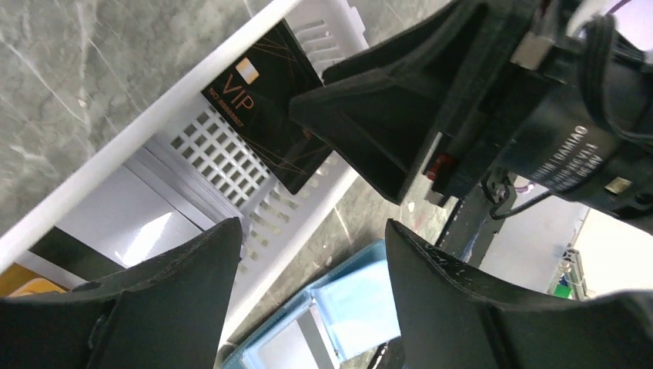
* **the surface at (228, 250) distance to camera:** 130 mm
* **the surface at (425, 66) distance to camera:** 118 mm
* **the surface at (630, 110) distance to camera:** 111 mm
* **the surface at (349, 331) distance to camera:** 292 mm
